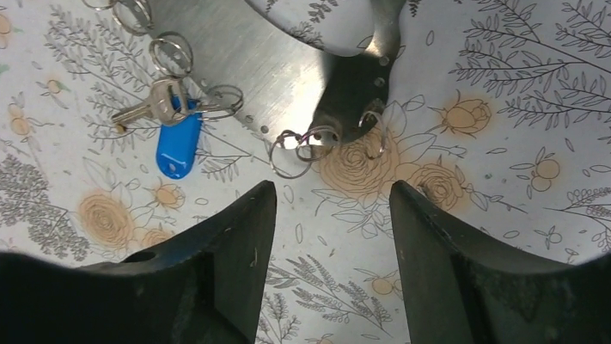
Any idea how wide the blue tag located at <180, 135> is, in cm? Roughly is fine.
about 2 centimeters
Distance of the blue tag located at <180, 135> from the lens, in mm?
about 202 millimeters
